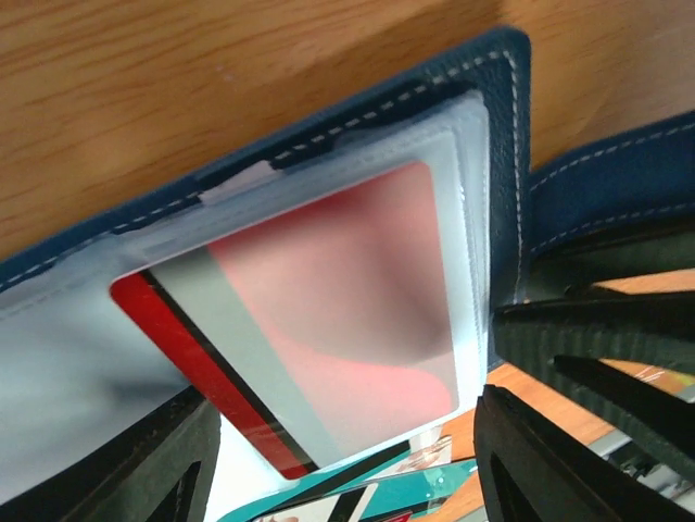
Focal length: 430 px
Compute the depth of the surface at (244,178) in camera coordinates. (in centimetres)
It's 6.8 centimetres away.
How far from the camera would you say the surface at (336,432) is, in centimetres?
About 11.4 centimetres from the camera.
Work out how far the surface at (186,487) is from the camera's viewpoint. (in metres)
About 0.084 metres.
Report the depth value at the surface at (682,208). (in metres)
It's about 0.092 metres away.
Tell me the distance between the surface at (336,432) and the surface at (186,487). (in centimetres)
The distance is about 4.2 centimetres.
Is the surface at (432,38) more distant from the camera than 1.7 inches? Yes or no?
Yes.
